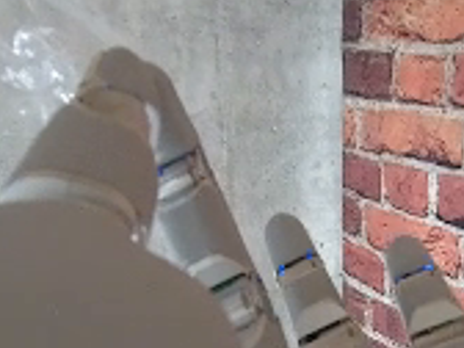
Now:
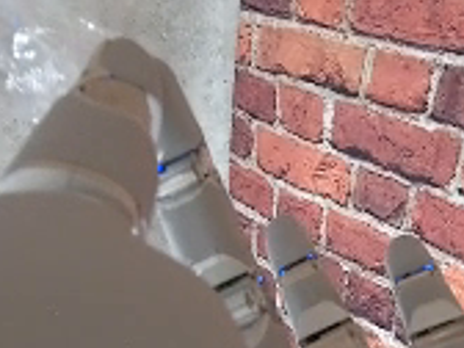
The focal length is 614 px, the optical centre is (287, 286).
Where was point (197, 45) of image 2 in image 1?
[304, 133]
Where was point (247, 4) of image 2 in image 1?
[349, 90]
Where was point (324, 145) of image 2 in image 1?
[430, 218]
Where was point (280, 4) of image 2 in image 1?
[380, 87]
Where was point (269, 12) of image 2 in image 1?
[370, 95]
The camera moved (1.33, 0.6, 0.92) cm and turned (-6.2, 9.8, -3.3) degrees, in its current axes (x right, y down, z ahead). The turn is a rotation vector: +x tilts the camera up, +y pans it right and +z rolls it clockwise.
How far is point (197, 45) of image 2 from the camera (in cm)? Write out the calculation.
In image 1: (304, 133)
Lens distortion: small, but non-square pixels can throw off triangulation
Depth ≈ 97.7 cm
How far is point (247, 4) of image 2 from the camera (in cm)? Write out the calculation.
In image 1: (349, 90)
Lens distortion: small, but non-square pixels can throw off triangulation
Depth ≈ 87.4 cm
